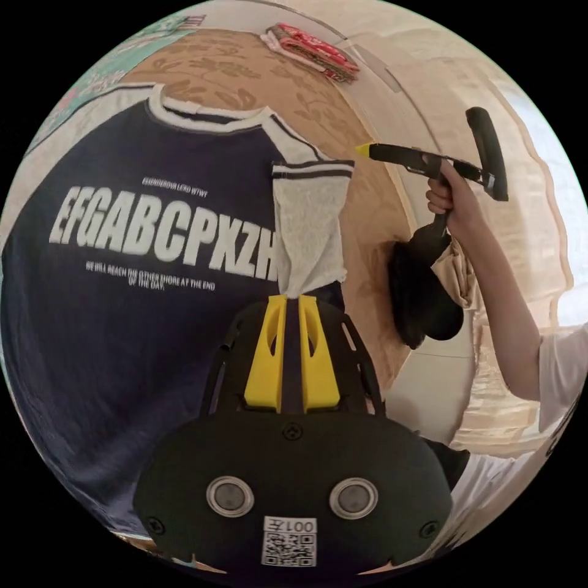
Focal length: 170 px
The point at (190, 262) is at a depth of 162mm.
From the lens, the point at (218, 308) is about 180mm away.
The point at (278, 232) lies at a distance from the point at (218, 308) of about 130mm.
